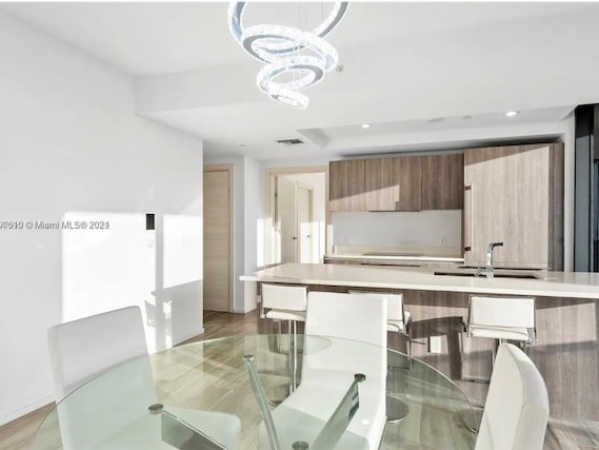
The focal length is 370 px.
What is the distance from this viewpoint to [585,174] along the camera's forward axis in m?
3.76

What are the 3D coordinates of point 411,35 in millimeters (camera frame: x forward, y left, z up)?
(2545, -785, 1330)

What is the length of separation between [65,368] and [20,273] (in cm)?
134

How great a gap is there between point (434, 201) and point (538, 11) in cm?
277

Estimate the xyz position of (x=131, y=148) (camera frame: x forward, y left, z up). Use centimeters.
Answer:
(331, 150, 69)

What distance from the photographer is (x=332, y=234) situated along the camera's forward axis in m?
5.71

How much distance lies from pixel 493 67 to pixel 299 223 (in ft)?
17.2

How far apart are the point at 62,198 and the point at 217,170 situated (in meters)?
2.89

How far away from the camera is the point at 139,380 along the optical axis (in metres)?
1.68

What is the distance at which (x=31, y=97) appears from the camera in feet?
8.20

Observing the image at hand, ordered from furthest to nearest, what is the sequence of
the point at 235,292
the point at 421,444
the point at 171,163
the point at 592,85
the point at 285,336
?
the point at 235,292 → the point at 171,163 → the point at 592,85 → the point at 285,336 → the point at 421,444

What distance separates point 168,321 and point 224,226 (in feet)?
6.42

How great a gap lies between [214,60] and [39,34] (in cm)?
116

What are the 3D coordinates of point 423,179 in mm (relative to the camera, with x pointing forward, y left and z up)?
(4857, -1669, 607)

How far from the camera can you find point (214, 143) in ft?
15.0

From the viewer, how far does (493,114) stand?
379cm

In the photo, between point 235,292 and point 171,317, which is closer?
point 171,317

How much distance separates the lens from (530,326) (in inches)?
88.9

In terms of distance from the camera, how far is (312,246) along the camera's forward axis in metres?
8.25

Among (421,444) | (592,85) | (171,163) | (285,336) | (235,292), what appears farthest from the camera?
(235,292)

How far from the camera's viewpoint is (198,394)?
73.5 inches

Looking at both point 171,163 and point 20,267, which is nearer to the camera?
point 20,267

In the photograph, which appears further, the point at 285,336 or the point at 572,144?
the point at 572,144
